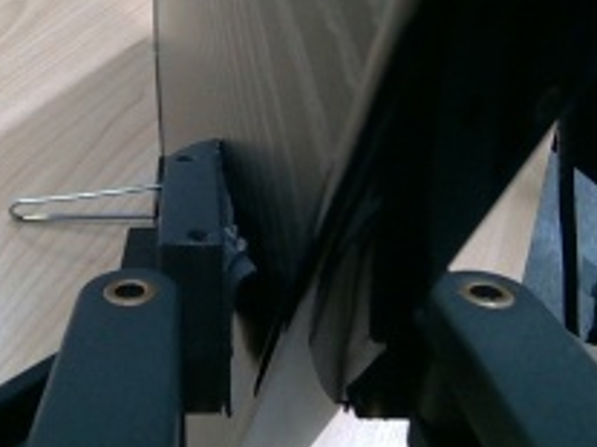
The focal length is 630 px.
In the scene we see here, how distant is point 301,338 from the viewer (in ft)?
0.262

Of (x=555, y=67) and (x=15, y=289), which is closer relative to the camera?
(x=555, y=67)

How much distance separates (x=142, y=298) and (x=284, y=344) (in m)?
0.019

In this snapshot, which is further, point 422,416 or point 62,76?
point 62,76

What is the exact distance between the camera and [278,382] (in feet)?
0.287

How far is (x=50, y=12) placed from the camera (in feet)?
1.163

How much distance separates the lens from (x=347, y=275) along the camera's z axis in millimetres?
71

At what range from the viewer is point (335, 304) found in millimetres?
75

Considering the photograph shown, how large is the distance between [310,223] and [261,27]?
0.036 metres

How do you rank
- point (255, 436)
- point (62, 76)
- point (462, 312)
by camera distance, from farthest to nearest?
point (62, 76), point (255, 436), point (462, 312)

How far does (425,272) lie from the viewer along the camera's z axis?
0.072 metres

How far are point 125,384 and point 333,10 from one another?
0.042 meters

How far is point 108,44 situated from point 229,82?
27.2 cm

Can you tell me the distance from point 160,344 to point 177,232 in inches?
0.91

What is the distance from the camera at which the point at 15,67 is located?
31.9cm

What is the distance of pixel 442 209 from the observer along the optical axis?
65mm

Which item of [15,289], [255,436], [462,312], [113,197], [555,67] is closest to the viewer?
[555,67]

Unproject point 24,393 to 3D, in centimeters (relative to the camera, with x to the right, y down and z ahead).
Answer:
(-3.2, 2.0, 7.0)

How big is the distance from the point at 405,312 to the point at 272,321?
0.017 meters

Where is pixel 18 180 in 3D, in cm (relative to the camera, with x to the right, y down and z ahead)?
(-13.4, -2.0, 28.5)

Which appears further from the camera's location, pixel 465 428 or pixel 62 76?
pixel 62 76

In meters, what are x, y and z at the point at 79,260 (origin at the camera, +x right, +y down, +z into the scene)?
(-0.101, 0.017, 0.278)

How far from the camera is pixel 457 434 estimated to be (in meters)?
0.081
